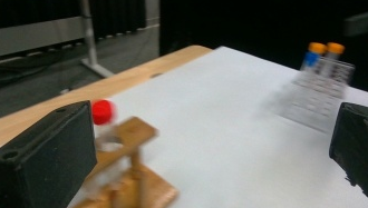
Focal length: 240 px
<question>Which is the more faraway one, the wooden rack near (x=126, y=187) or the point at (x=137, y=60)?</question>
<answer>The point at (x=137, y=60)</answer>
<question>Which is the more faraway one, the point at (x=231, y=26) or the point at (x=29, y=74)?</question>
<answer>The point at (x=29, y=74)</answer>
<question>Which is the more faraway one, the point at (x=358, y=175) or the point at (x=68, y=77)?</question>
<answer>The point at (x=68, y=77)</answer>
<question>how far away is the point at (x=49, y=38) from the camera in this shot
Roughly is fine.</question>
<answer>About 5 feet</answer>
